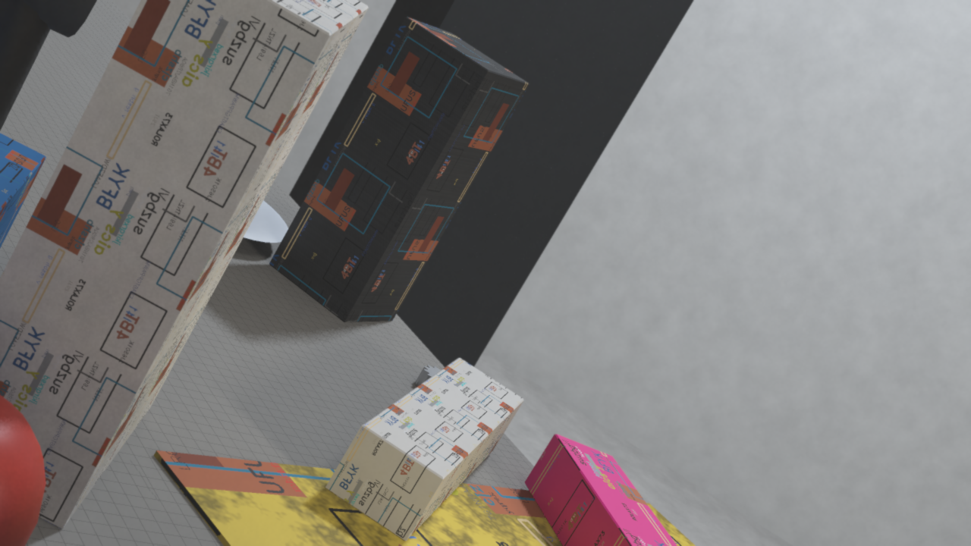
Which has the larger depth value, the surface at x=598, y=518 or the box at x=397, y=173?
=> the box at x=397, y=173
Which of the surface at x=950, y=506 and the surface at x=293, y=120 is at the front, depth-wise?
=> the surface at x=293, y=120
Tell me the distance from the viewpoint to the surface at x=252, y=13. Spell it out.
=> twenty-one inches
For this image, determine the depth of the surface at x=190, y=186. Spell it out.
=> twenty-two inches
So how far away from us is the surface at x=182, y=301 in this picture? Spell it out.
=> twenty-two inches
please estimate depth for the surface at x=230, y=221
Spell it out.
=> twenty-two inches
